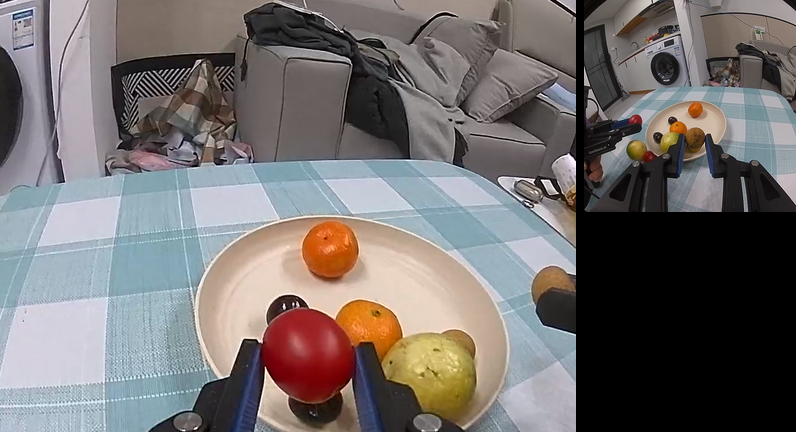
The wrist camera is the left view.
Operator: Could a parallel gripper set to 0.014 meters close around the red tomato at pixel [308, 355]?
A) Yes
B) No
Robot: B) No
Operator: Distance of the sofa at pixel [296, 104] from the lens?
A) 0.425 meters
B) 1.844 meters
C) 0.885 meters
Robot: C) 0.885 meters
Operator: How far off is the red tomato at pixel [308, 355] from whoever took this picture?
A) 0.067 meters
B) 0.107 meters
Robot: B) 0.107 meters
